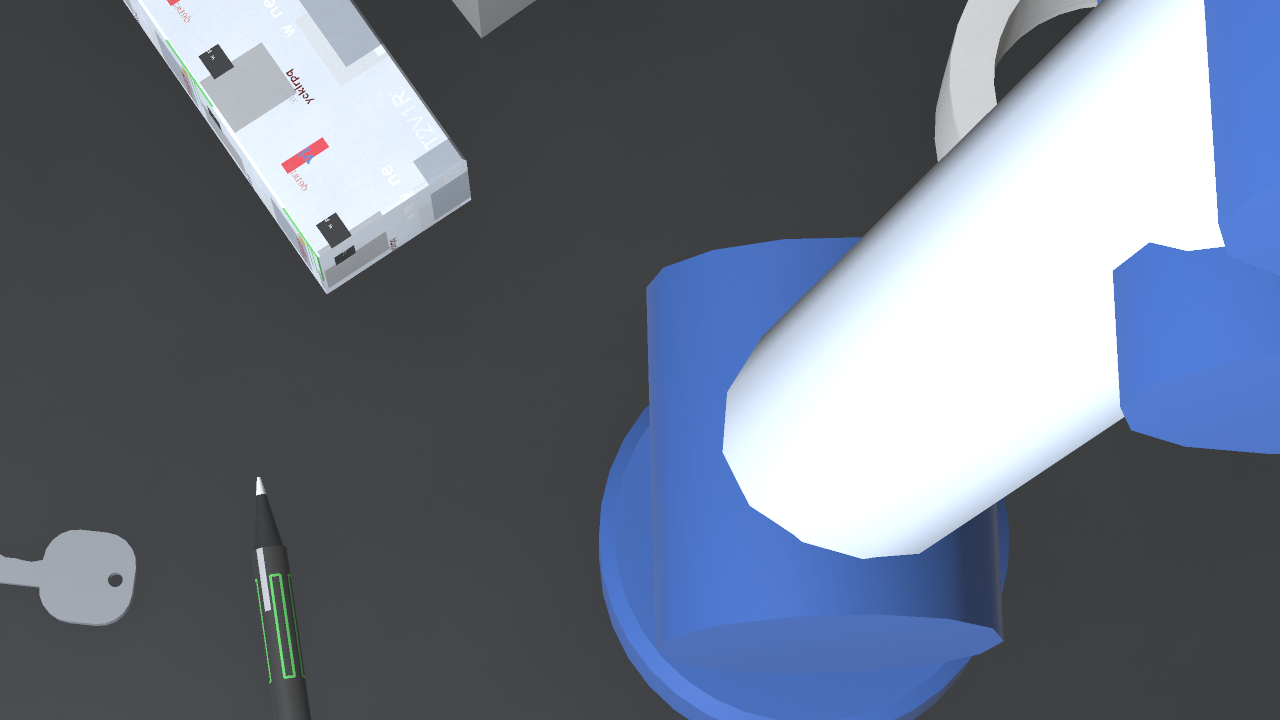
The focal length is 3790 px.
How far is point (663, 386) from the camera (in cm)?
90.5
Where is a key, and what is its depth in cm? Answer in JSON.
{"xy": [79, 577], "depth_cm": 102.7}
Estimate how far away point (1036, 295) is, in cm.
68.9
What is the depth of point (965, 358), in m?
0.731
